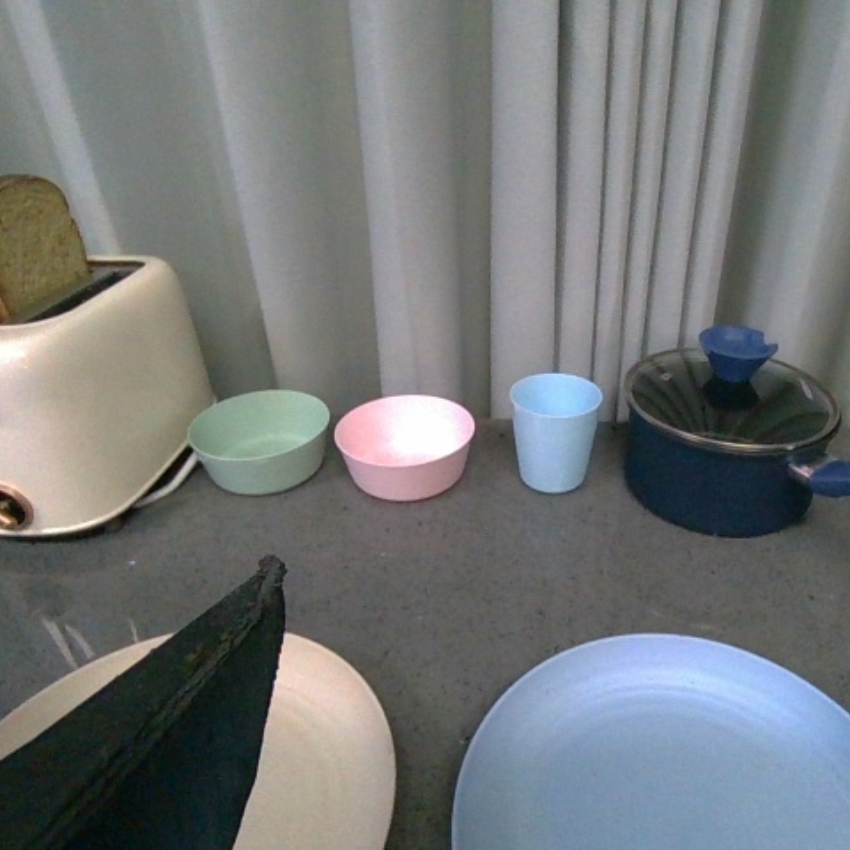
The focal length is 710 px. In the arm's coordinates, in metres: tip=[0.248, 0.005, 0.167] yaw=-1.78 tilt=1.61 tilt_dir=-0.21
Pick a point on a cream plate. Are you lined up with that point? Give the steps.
Cream plate: pixel (324, 778)
Where the gripper would land if lowered straight down: below the image
Gap right in the image ≈ -0.110 m
Gap up in the image ≈ 0.154 m
Image right, in the arm's axes = (cos(yaw), sin(yaw)) = (cos(-1.78), sin(-1.78)) = (-0.208, -0.978)
Image up, in the arm's axes = (-sin(yaw), cos(yaw)) = (0.978, -0.208)
Move = gap right · image right + gap up · image up = -0.110 · (-0.208, -0.978) + 0.154 · (0.978, -0.208) = (0.173, 0.076) m
New position = tip + move = (0.248, 0.005) + (0.173, 0.076) = (0.421, 0.081) m
Distance to move = √(0.173² + 0.076²) = 0.189 m
Lined up (within 0.02 m)? 0.189 ≥ 0.02, so no
